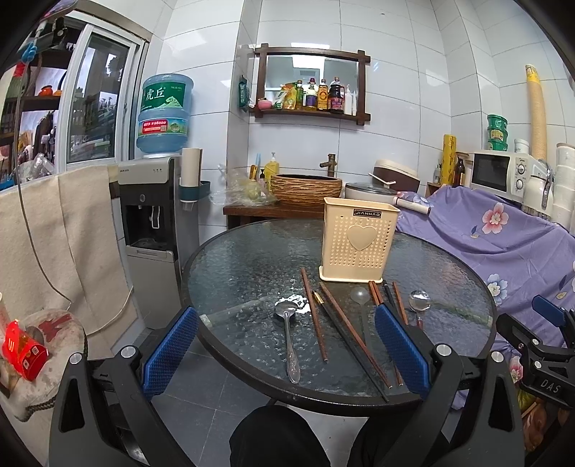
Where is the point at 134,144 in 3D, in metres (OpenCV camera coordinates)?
(-0.803, -0.509, 0.871)

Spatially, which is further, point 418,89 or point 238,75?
point 418,89

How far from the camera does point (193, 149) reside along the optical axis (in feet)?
2.603

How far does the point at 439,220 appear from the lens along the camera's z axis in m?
0.866

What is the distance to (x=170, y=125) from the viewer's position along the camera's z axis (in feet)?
2.519

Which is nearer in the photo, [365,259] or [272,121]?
[365,259]

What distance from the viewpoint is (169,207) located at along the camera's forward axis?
2.708ft

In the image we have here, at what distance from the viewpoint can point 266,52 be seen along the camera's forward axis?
1073mm

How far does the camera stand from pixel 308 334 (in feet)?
0.943

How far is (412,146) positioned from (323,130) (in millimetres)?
638

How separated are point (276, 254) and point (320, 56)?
4.675 feet

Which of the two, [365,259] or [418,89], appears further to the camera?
[418,89]

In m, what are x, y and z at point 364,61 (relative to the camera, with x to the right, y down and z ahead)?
(0.519, -1.213, 1.041)

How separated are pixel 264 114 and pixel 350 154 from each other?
0.623m

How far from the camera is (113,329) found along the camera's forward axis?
2.567 feet

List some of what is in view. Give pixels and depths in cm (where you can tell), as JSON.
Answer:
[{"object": "clear plastic spoon", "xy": [359, 295]}, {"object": "metal spoon", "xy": [288, 334], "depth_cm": 28.2}, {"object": "water dispenser", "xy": [155, 223]}, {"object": "wood-handled spoon", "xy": [419, 302], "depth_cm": 32.8}, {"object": "cream perforated utensil holder", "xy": [358, 241], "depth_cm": 39.9}, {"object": "round glass table", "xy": [252, 259]}]

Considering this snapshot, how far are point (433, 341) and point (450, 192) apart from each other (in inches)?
46.05

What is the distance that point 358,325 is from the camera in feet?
1.005
